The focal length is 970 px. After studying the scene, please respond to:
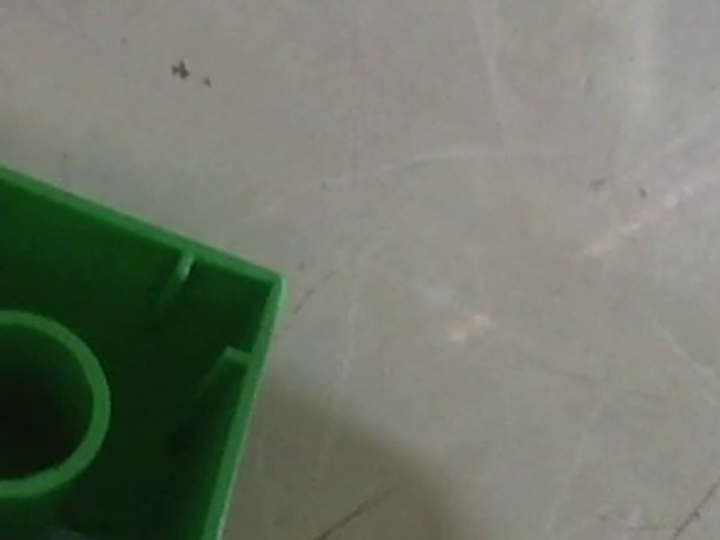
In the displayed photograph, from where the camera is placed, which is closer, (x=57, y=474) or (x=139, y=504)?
(x=57, y=474)

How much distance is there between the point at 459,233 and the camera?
0.085m

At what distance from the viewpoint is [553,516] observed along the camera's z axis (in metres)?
0.094

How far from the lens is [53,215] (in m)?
0.069

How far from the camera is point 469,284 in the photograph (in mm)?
86

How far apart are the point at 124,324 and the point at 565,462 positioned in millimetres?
44

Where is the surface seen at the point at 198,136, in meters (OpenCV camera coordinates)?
(-0.013, -0.011, 0.079)

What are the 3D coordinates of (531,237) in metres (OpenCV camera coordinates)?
(0.015, -0.003, 0.086)

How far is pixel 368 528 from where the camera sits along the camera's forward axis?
0.298 ft

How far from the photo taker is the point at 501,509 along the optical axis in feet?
0.303

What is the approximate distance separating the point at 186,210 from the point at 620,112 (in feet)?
0.124

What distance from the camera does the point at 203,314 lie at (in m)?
0.074

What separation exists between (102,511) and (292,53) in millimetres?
42

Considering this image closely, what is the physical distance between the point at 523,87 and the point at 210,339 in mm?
33

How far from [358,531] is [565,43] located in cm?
4.7

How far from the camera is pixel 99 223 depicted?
6.9 cm

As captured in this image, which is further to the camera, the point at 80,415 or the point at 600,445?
the point at 600,445

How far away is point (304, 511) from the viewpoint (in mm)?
89

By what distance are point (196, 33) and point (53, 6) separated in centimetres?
1.1

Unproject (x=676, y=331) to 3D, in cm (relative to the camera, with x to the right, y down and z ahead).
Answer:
(2.9, 0.6, 9.1)
